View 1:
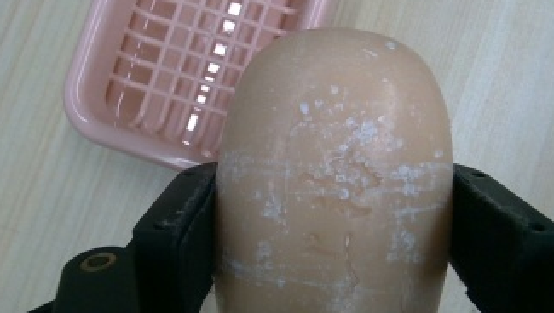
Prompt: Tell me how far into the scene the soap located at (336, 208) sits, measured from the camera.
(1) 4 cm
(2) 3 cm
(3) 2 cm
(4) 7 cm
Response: 4

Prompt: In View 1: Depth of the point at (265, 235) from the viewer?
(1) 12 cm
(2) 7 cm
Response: 2

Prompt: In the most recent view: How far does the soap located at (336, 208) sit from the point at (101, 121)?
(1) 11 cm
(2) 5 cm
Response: 1

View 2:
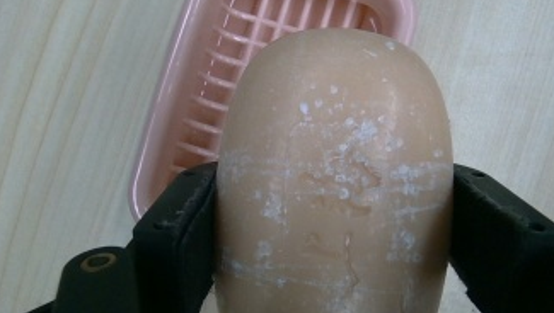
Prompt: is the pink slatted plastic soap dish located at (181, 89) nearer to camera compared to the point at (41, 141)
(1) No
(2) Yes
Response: 2

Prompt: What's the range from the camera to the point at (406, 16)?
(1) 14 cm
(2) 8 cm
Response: 1

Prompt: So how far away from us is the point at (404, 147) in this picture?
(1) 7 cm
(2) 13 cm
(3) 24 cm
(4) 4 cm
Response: 1

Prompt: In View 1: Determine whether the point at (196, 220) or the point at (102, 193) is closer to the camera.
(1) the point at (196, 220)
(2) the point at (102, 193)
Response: 1

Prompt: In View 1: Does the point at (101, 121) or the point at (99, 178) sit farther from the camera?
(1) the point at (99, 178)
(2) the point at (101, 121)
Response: 1

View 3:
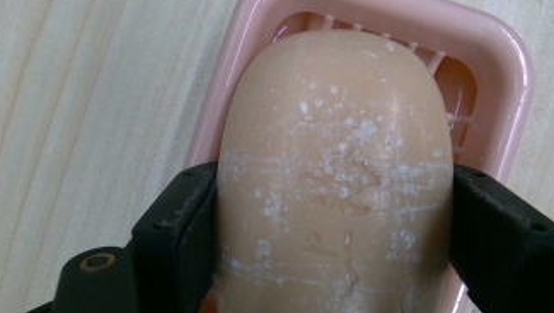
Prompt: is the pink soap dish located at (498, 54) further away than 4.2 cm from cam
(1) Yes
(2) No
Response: 1

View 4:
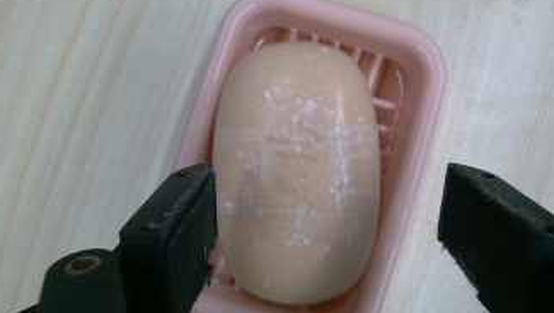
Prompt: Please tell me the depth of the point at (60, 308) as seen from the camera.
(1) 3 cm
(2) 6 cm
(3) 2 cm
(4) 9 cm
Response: 2

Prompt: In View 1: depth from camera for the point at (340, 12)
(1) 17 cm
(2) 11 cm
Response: 1

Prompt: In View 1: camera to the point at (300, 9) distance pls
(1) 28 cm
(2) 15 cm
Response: 2

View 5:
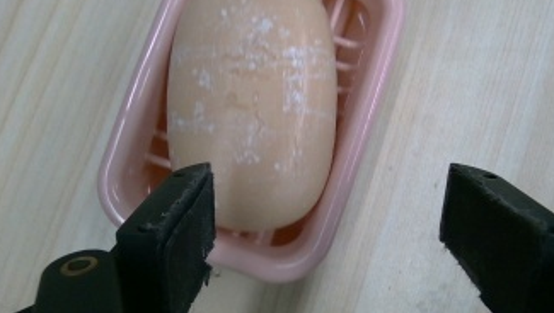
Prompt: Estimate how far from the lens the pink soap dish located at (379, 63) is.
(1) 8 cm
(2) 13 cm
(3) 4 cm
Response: 2

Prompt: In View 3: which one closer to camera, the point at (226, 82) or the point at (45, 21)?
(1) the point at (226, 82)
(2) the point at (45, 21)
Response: 1

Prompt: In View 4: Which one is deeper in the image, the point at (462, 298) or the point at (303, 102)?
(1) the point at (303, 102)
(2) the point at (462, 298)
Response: 2

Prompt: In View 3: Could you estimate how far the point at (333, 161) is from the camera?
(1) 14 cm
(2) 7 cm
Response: 2

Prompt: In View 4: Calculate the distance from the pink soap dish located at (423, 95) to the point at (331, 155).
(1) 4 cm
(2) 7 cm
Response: 1

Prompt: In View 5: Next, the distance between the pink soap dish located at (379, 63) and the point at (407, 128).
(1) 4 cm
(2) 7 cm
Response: 1

